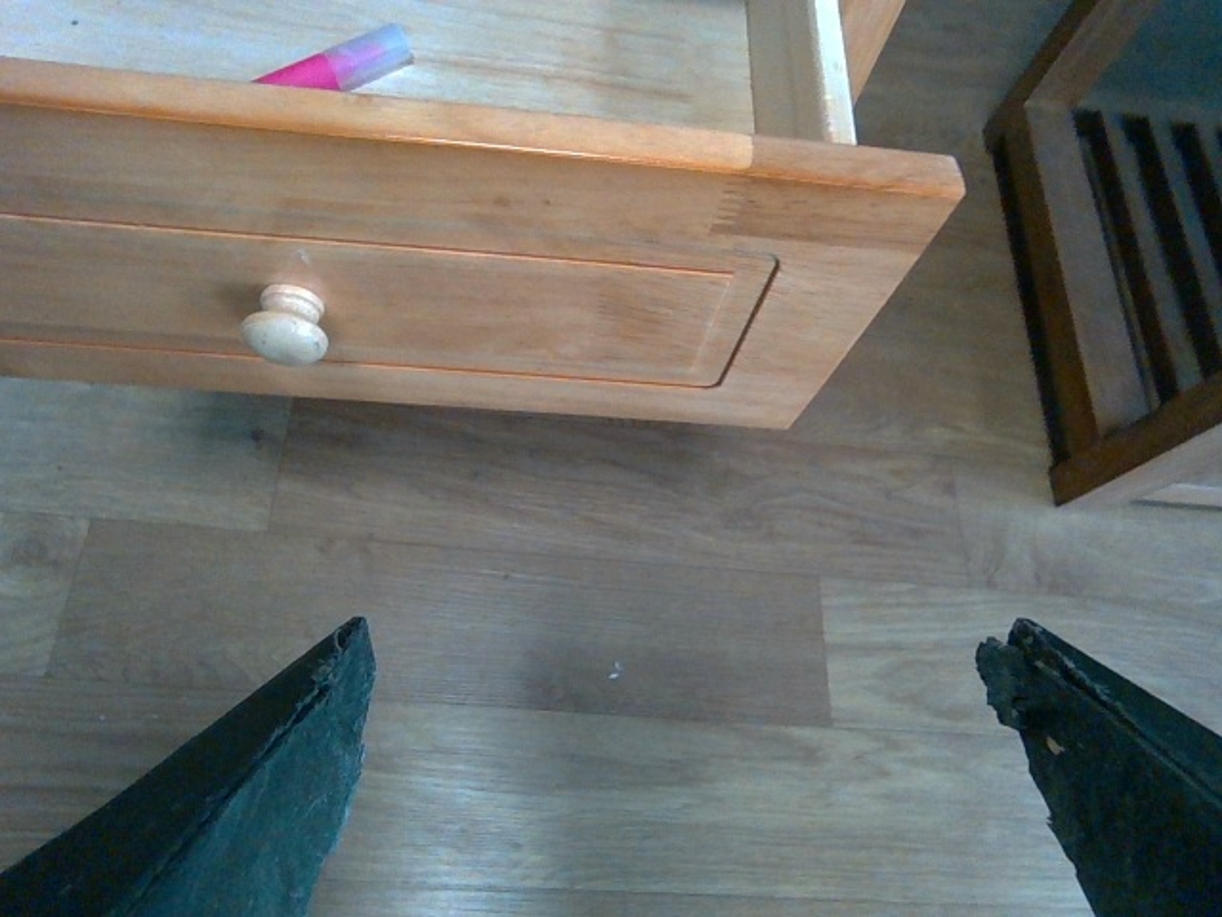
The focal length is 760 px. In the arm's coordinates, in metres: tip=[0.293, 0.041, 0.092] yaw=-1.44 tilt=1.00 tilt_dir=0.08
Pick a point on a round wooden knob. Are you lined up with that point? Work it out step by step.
Round wooden knob: pixel (287, 335)
Going straight down, the gripper lands at: (560, 811)
Error right in the picture ≈ -0.099 m
Error up in the picture ≈ 0.110 m
Picture right, in the arm's axes = (cos(yaw), sin(yaw)) = (cos(-1.44), sin(-1.44)) = (0.130, -0.991)
Picture up, in the arm's axes = (-sin(yaw), cos(yaw)) = (0.991, 0.130)
Move = error right * picture right + error up * picture up = -0.099 * (0.130, -0.991) + 0.110 * (0.991, 0.130) = (0.096, 0.112) m
Target = tip + move = (0.293, 0.041) + (0.096, 0.112) = (0.389, 0.153) m
Length of the move = sqrt(0.096^2 + 0.112^2) = 0.148 m
Lined up (within 0.02 m)? 0.148 >= 0.02, so no
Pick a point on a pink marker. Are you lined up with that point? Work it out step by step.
Pink marker: pixel (358, 62)
Going straight down, the gripper lands at: (560, 811)
Error right in the picture ≈ -0.108 m
Error up in the picture ≈ 0.266 m
Picture right, in the arm's axes = (cos(yaw), sin(yaw)) = (cos(-1.44), sin(-1.44)) = (0.130, -0.991)
Picture up, in the arm's axes = (-sin(yaw), cos(yaw)) = (0.991, 0.130)
Move = error right * picture right + error up * picture up = -0.108 * (0.130, -0.991) + 0.266 * (0.991, 0.130) = (0.250, 0.142) m
Target = tip + move = (0.293, 0.041) + (0.250, 0.142) = (0.543, 0.183) m
Length of the move = sqrt(0.250^2 + 0.142^2) = 0.288 m
Lined up (within 0.02 m)? 0.288 >= 0.02, so no
